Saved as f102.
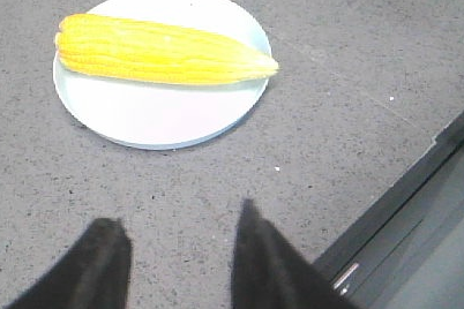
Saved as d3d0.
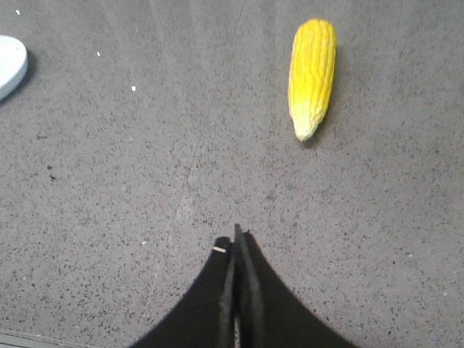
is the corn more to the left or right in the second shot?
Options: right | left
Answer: right
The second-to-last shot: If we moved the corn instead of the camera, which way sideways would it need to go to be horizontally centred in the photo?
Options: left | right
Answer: right
